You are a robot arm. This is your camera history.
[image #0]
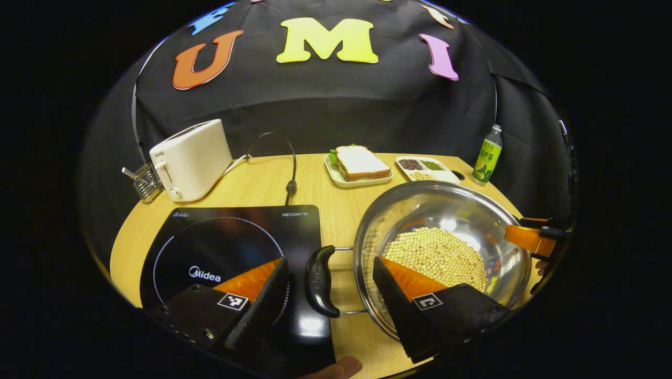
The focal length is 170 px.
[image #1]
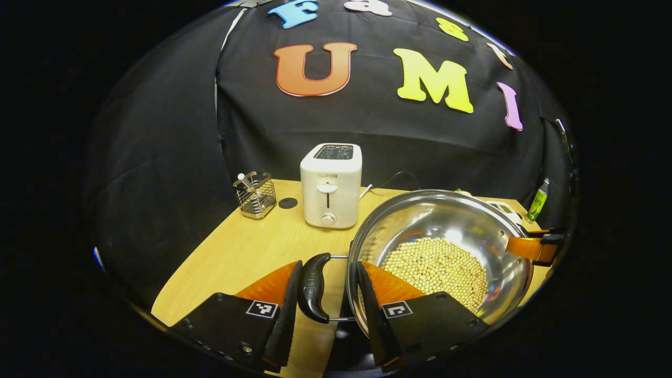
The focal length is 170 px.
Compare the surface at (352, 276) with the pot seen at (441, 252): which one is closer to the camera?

surface at (352, 276)

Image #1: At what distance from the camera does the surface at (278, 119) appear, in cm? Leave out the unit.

53.2

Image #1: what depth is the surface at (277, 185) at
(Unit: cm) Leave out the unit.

55.6

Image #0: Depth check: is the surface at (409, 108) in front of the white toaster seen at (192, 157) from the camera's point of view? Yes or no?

No.

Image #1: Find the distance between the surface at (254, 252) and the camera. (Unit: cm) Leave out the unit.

27.9

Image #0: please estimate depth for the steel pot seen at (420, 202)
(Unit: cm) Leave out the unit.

23.7

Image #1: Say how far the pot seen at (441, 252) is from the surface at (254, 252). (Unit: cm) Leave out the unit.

32.8

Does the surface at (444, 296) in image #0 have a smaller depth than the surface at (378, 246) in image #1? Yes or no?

Yes.

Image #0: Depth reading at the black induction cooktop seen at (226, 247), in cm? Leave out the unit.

16.5

